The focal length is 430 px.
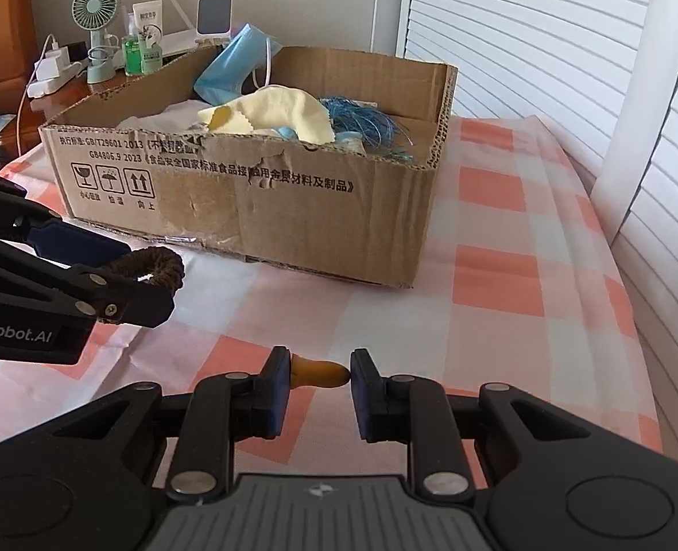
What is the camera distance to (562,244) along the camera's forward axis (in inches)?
10.72

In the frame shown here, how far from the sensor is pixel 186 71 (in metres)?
0.36

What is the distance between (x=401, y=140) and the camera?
13.59 inches

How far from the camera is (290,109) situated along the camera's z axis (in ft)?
1.02

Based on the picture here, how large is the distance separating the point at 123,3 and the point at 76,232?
0.91 meters

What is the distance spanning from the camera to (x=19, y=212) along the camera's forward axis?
0.14m

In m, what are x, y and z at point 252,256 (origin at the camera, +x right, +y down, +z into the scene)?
(-0.049, -0.010, 0.239)

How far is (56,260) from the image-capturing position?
0.16m

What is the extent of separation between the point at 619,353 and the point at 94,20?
910 millimetres

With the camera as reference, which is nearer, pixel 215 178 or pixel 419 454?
pixel 419 454

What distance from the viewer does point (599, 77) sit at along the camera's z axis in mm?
348

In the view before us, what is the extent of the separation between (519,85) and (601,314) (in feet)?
1.31

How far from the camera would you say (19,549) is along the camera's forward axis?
0.123 feet

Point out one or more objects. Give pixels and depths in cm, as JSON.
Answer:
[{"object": "small green fan", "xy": [95, 10], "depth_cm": 59.9}, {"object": "green bottle", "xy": [136, 51], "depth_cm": 65.5}, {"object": "wooden nightstand", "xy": [66, 93], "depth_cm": 63.8}, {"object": "white charger", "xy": [50, 69], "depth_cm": 61.4}]

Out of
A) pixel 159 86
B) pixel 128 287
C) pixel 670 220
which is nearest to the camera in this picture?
pixel 128 287

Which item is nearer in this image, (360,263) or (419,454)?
(419,454)

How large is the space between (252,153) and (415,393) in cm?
14.1

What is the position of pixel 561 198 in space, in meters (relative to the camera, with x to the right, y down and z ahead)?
(0.187, -0.063, 0.322)
